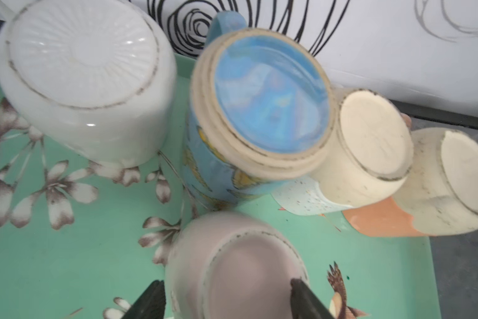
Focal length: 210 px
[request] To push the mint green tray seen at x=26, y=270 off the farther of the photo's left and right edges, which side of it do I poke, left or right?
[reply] Left.
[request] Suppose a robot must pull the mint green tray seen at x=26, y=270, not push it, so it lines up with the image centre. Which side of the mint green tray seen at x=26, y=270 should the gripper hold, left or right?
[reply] Right.
